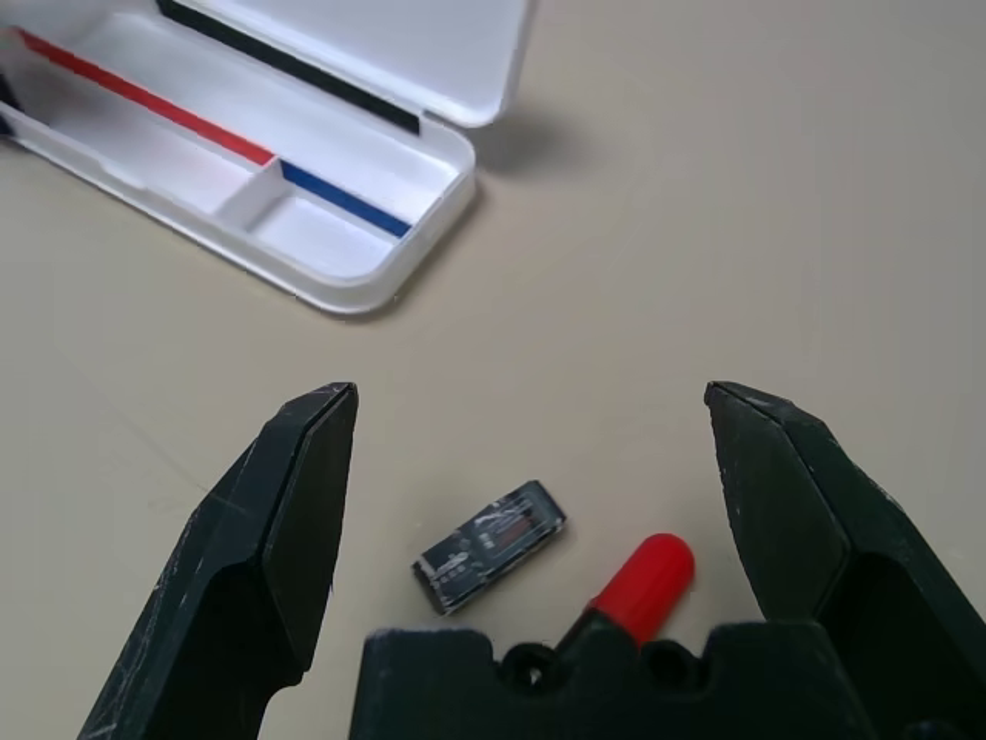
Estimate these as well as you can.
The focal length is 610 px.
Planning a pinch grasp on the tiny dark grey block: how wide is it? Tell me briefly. roughly 0.7 in
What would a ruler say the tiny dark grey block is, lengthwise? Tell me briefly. Best guess, 1.7 in.
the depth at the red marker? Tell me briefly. Approximately 6.5 in.
